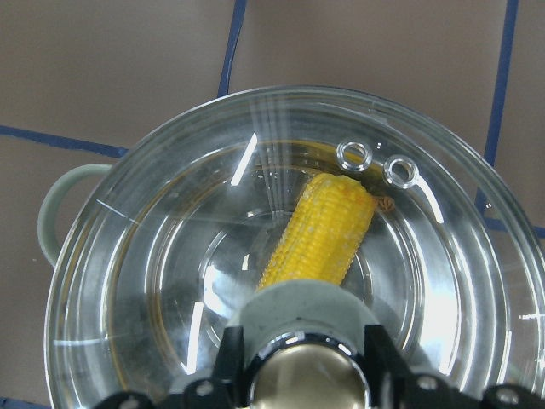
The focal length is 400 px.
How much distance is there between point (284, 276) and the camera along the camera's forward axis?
25.4cm

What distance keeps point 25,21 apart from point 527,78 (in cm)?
45.4

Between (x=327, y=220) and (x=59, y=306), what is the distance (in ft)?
0.510

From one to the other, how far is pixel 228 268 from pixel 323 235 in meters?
0.087

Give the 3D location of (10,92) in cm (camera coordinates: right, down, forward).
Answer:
(-23.8, -10.1, 35.6)

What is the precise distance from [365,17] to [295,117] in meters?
0.190

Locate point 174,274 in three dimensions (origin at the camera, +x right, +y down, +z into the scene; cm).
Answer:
(-6.9, 4.8, 27.2)

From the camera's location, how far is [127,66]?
355 mm

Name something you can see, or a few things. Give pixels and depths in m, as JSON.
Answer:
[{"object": "corn", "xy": [327, 230], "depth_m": 0.250}, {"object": "lid", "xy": [161, 281], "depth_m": 0.260}]

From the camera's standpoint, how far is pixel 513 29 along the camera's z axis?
0.350 metres

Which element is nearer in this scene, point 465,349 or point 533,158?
point 465,349

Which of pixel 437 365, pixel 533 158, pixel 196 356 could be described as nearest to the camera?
pixel 437 365

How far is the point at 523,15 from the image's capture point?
350 millimetres

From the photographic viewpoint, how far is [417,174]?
223 mm

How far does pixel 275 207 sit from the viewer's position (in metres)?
0.290

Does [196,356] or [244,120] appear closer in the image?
[244,120]

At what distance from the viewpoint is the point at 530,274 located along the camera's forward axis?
19.7 centimetres

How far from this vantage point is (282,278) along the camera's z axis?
25.5 cm
